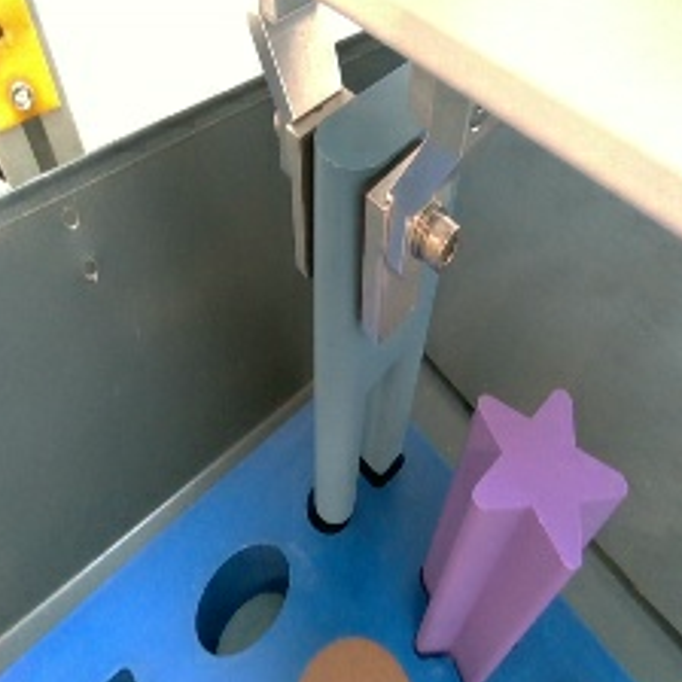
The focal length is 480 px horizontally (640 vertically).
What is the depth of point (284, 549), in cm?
22.3
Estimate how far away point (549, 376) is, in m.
0.291
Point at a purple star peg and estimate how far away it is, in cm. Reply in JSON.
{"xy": [525, 506], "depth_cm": 12.7}
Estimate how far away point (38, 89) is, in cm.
22.4
